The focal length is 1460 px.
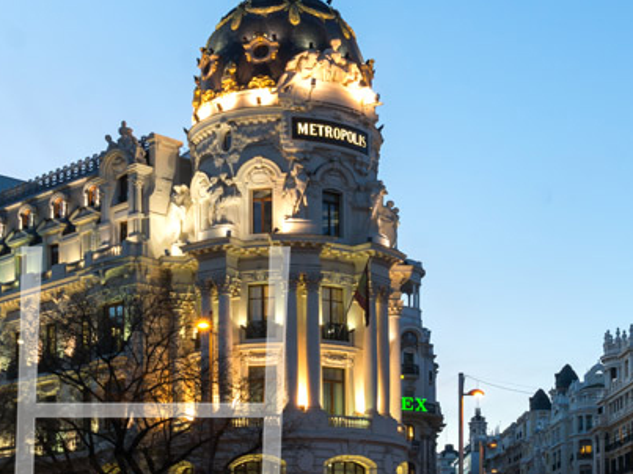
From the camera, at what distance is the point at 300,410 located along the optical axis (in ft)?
214

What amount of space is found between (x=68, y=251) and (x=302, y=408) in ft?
59.7

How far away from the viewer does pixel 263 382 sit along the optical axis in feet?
213

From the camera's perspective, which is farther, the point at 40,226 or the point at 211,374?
the point at 40,226

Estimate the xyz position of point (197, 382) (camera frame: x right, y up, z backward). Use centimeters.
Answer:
(-495, -602, -6034)

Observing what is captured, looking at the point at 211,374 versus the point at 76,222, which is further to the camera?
the point at 76,222

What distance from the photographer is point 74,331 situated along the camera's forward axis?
58.5m

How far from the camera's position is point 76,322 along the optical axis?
58.9m

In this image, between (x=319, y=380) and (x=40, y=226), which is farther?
(x=40, y=226)

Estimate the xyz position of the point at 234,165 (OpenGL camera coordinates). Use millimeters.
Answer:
(-3828, 3345, -68044)

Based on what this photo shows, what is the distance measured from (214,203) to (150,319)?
1042 cm

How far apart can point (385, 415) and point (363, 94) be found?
1531 cm

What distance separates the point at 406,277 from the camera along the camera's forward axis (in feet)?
236

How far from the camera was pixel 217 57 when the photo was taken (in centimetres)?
7066

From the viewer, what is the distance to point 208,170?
69.5 m

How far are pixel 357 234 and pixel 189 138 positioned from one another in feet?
32.4

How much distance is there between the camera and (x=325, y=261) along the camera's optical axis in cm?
6778

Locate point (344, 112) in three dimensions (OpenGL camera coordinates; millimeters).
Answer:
(1324, 5885, -68596)

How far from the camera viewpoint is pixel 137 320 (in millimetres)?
58216

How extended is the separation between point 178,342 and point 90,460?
23.9 feet

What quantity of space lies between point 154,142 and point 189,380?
58.4ft
